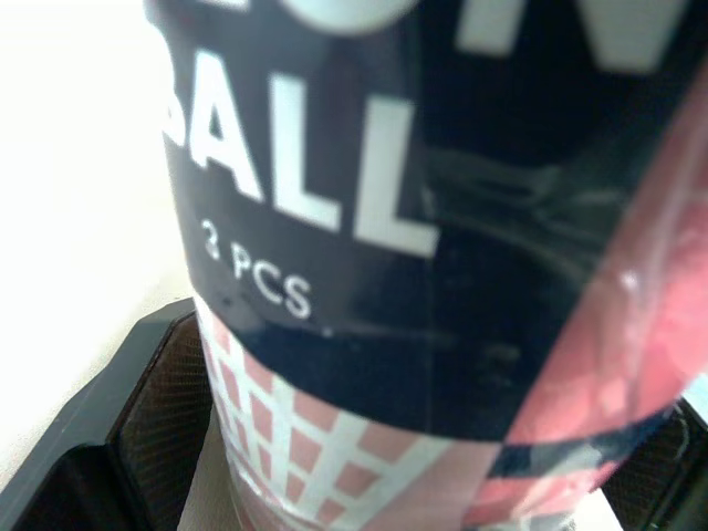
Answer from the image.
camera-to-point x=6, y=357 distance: 0.084m
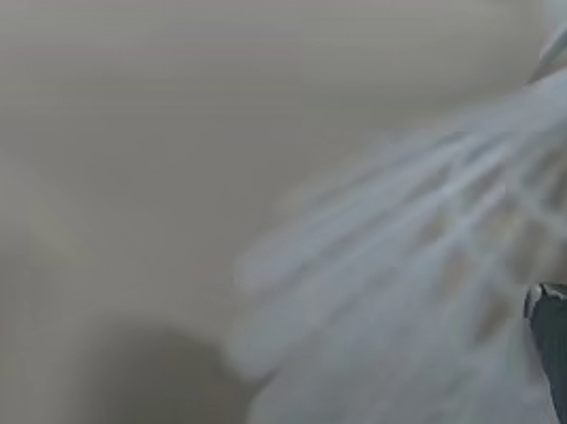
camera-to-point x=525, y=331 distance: 0.110m
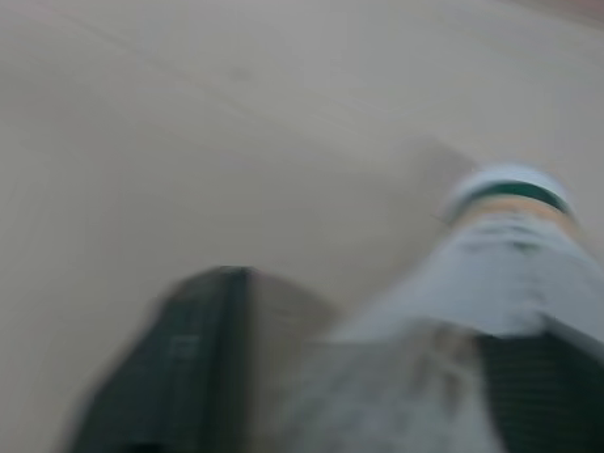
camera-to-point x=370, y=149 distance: 0.125m
